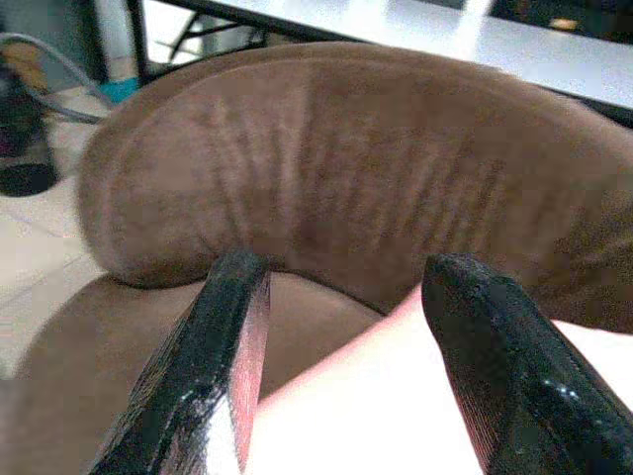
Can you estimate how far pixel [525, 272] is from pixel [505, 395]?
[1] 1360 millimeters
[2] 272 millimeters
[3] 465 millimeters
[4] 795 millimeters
3
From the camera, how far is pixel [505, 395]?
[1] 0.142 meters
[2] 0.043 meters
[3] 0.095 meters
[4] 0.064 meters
4
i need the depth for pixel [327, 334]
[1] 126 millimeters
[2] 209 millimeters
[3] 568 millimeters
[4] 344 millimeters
3
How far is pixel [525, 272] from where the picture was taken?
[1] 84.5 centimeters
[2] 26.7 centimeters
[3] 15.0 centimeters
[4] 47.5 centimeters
4
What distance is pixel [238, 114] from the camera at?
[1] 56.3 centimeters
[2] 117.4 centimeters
1
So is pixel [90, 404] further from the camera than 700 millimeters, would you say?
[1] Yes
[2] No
2
